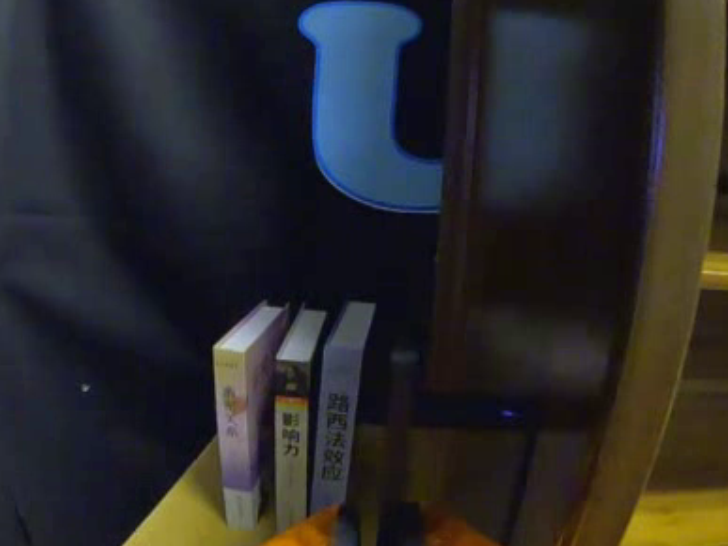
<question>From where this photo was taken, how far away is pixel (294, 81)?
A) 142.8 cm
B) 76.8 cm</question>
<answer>B)</answer>
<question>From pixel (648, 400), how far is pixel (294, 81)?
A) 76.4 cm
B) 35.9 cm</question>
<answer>A)</answer>
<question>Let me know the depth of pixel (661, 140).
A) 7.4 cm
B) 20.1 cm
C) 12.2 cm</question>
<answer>A)</answer>
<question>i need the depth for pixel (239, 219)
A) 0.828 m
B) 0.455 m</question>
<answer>A)</answer>
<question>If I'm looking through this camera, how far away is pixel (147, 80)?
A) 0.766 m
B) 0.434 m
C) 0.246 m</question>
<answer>A)</answer>
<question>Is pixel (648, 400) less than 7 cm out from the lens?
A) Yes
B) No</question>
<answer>B)</answer>
